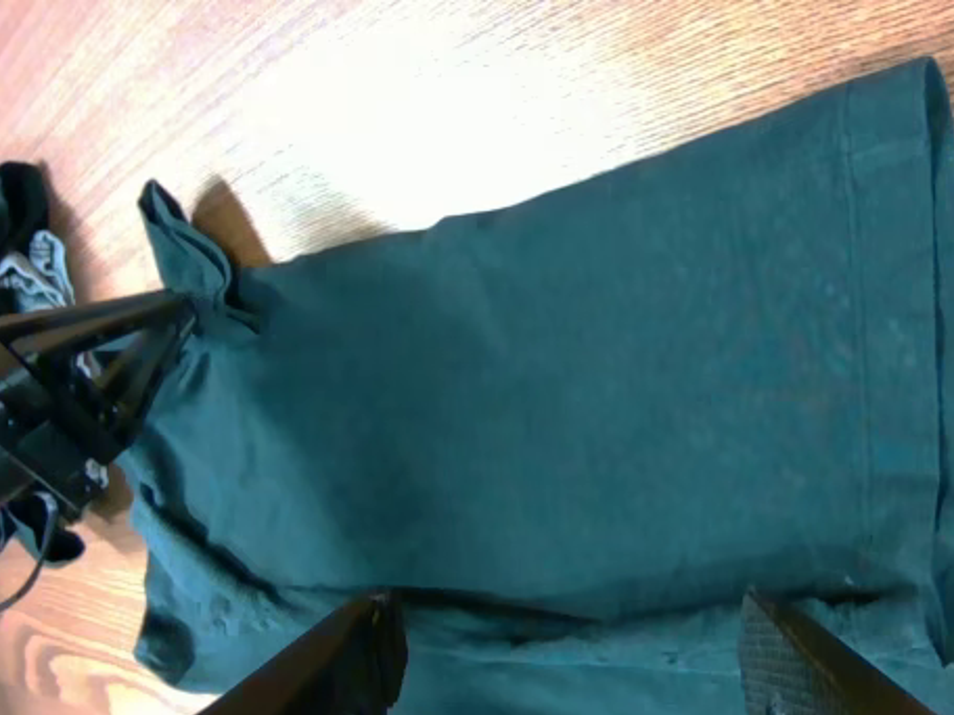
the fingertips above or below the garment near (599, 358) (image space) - Below.
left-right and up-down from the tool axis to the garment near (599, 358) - 0.010 metres right and 0.034 metres down.
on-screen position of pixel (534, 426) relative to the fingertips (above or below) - Above.
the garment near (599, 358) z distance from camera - 0.267 metres.
